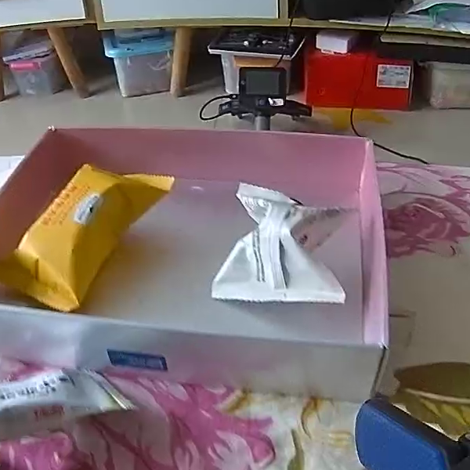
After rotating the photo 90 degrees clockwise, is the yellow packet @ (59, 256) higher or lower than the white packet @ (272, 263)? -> higher
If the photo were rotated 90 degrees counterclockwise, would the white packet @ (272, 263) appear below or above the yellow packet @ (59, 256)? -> above
